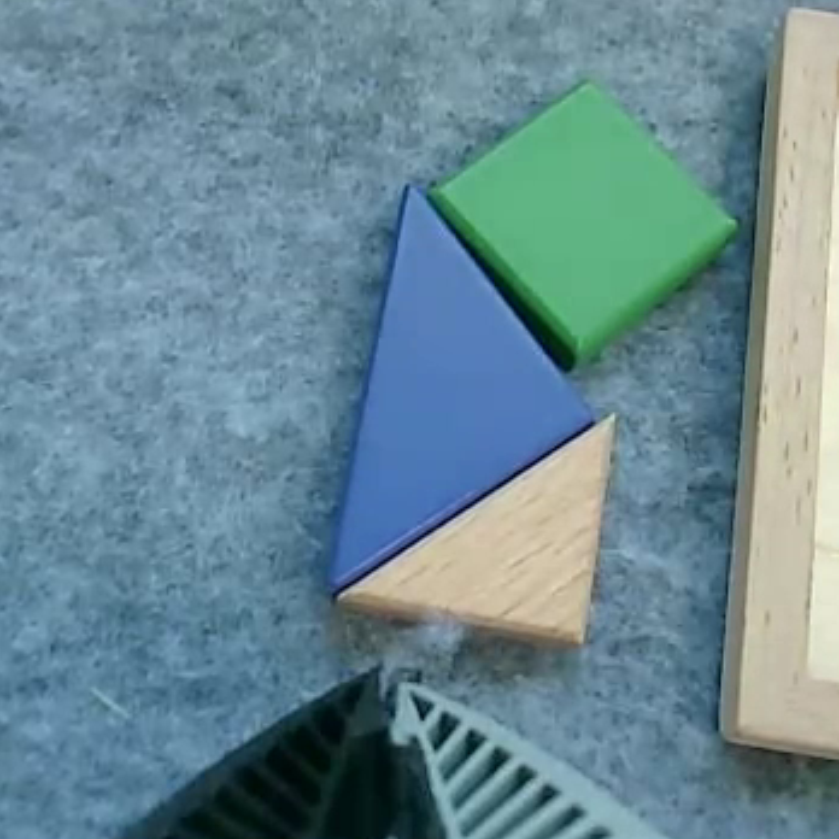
So how far is the dark blue triangle located at (449, 396) from the green square located at (584, 215)? (Unit: cm) -> Approximately 3.5 cm.
How far apart are the wood-coloured triangle located at (507, 567) and the square wooden tray located at (770, 406) in real space, point to point? (Unit: cm) -> That's roughly 4.8 cm.
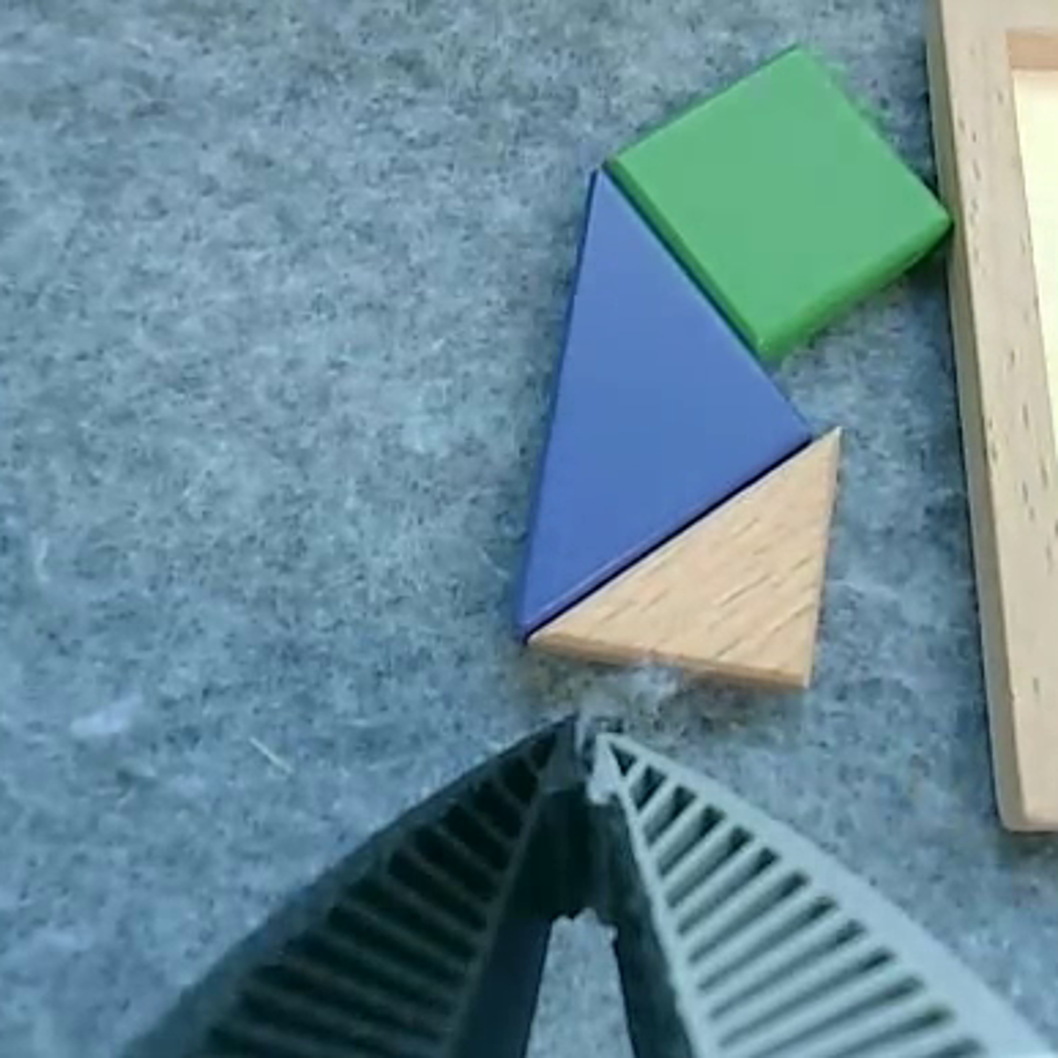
So how far is the green square located at (777, 192) from the dark blue triangle located at (649, 408)? (Unit: cm) -> Approximately 3.4 cm.
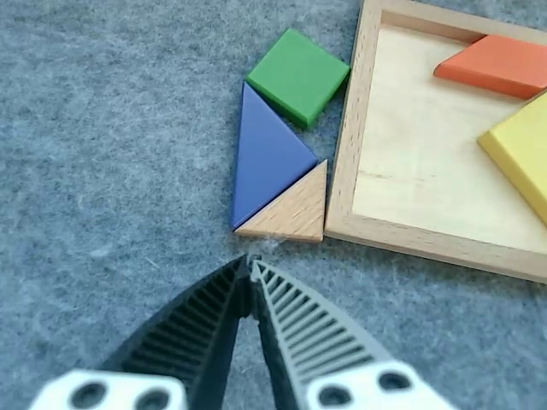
So how far is the natural-wood triangle located at (296, 214) from the dark blue triangle located at (266, 159)? (Unit: cm) -> Approximately 2.5 cm.
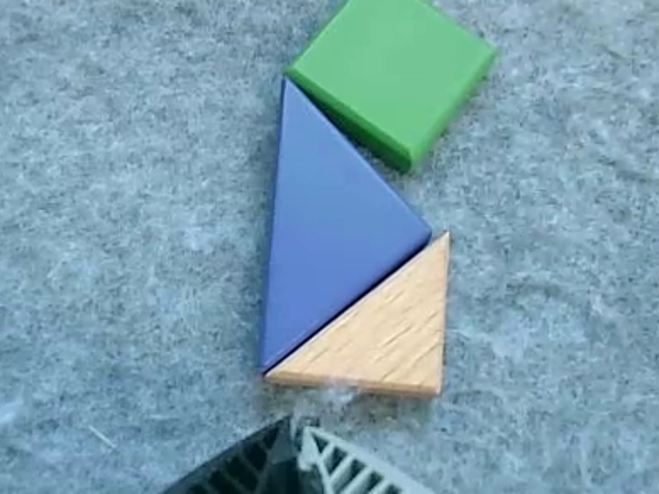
So how far is the dark blue triangle located at (327, 242) from the wood-coloured triangle located at (382, 342)? (Unit: cm) -> Approximately 2.3 cm.
